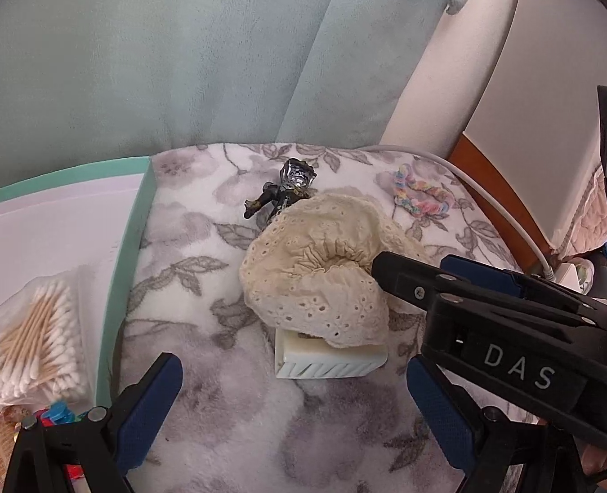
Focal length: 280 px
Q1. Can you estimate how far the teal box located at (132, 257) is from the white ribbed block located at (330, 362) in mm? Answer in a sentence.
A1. In the real scene, the white ribbed block located at (330, 362) and the teal box located at (132, 257) are separated by 132mm, point to point.

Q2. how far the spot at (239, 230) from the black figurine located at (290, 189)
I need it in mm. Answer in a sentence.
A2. Measured point to point, the spot at (239, 230) and the black figurine located at (290, 189) are 45mm apart.

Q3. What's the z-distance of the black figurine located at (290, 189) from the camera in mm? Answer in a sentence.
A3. The black figurine located at (290, 189) appears at a camera distance of 188mm.

